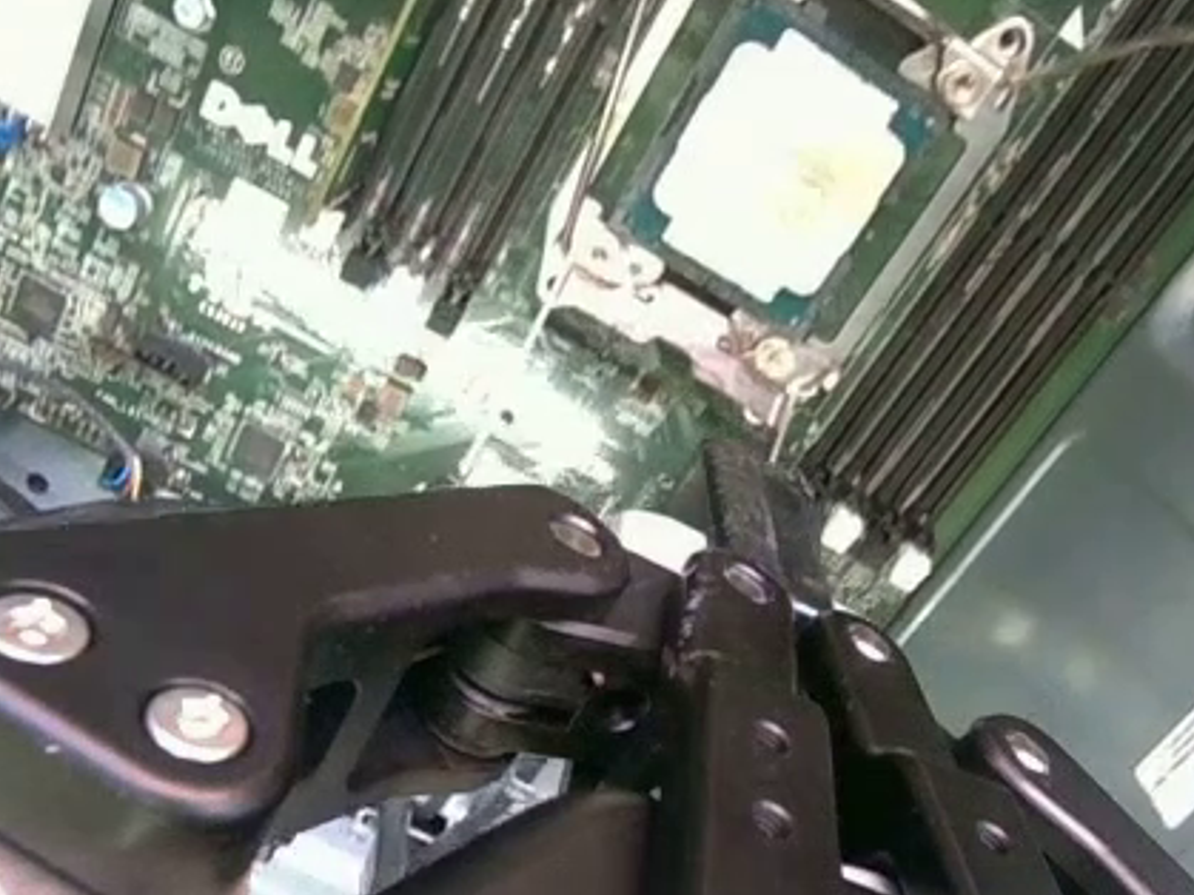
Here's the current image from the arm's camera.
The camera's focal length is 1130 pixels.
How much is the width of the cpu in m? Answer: 0.044 meters
